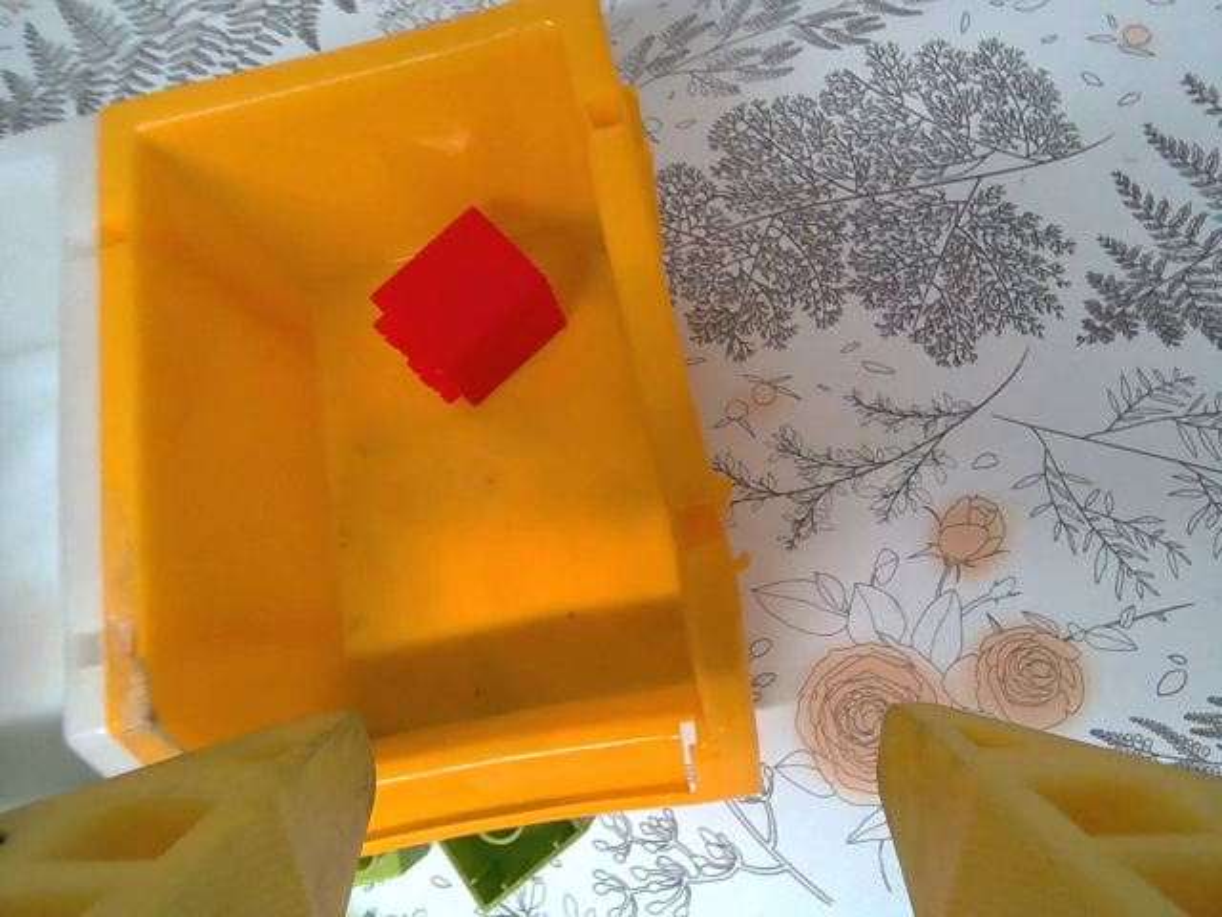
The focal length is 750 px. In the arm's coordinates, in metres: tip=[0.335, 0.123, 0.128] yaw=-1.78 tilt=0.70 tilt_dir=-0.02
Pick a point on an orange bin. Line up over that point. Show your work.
Orange bin: at (480, 554)
Spot straight below the gripper: (674, 701)
Gap right in the image ≈ -0.057 m
Gap up in the image ≈ 0.038 m
Image right, in the arm's axes = (cos(yaw), sin(yaw)) = (cos(-1.78), sin(-1.78)) = (-0.208, -0.978)
Image up, in the arm's axes = (-sin(yaw), cos(yaw)) = (0.978, -0.208)
Move = gap right × image right + gap up × image up = -0.057 × (-0.208, -0.978) + 0.038 × (0.978, -0.208) = (0.049, 0.048) m
New position = tip + move = (0.335, 0.123) + (0.049, 0.048) = (0.384, 0.171) m
Length of the move = √(0.049² + 0.048²) = 0.069 m
Lined up already (within 0.02 m)? 0.069 ≥ 0.02, so no
